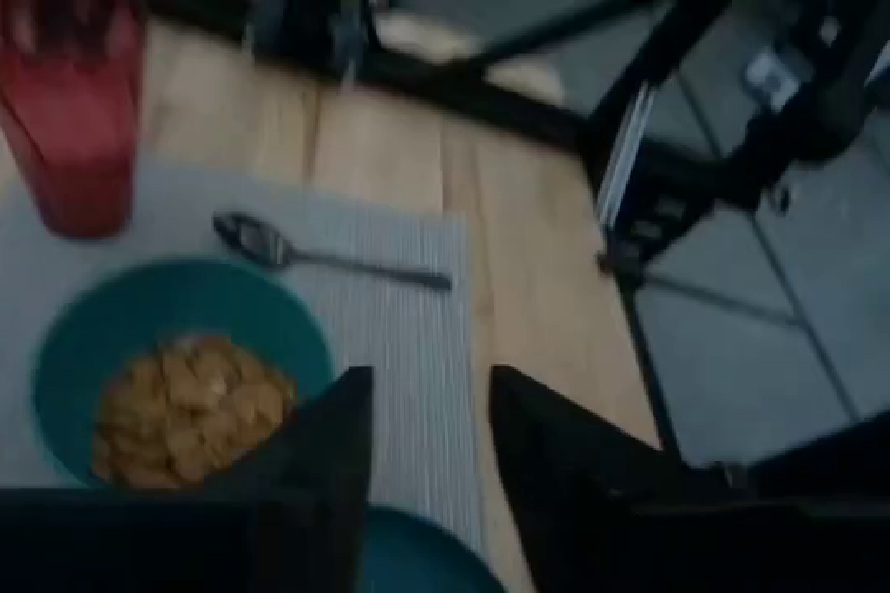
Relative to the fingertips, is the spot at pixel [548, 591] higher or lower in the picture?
lower
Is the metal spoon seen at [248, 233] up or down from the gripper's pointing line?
down
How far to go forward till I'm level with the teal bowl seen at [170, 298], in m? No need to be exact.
0.21 metres
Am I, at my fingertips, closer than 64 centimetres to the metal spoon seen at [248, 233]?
yep
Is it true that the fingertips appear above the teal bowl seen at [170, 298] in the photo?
nope
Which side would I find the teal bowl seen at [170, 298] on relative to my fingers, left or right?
left
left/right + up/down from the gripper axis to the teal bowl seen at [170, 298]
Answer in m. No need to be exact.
0.15 metres to the left; 0.05 metres down
